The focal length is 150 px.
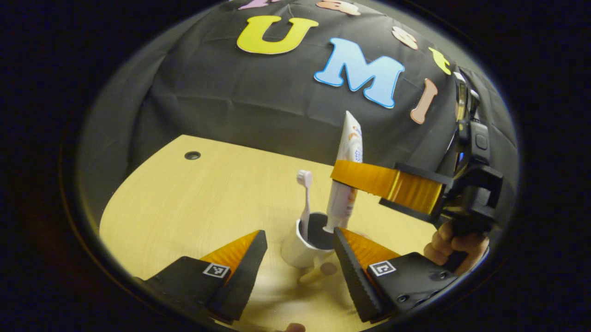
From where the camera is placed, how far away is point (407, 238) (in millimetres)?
339

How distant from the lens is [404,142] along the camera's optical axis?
2.044 ft

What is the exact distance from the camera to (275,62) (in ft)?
1.414

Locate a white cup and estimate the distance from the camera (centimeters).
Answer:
(303, 251), 18.6 centimeters

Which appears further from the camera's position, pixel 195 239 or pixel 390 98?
pixel 390 98

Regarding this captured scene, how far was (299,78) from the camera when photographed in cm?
48.2

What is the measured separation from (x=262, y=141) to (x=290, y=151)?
13.4 centimetres

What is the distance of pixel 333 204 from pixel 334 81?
0.572 meters

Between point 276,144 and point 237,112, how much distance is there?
0.229 meters

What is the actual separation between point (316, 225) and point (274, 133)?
0.471m

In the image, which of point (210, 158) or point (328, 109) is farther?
point (328, 109)

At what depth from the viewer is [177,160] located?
1.218 feet

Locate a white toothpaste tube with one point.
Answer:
(346, 152)

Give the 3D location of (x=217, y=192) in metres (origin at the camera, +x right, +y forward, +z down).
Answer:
(-0.195, 0.325, 0.066)

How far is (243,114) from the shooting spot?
0.539 m

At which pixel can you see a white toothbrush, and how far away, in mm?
(305, 219), 200 mm

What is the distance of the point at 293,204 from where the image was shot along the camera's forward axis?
37.6cm

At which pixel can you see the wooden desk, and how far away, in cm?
(208, 198), 29.6 cm

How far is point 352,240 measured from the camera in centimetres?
10.6

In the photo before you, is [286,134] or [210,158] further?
[286,134]

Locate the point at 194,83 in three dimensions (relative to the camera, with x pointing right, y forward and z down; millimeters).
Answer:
(-443, 422, -419)
